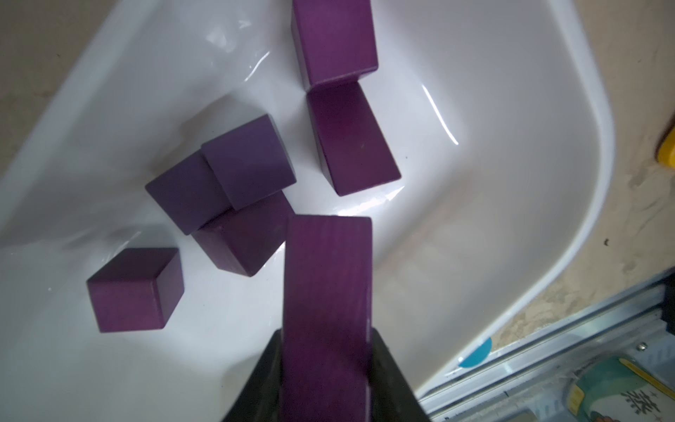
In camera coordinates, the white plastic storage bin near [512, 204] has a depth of 12 cm.
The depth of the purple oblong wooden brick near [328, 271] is 8 cm.
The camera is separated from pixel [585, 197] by 9 cm.
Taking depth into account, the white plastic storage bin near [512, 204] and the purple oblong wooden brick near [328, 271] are 10 cm apart.
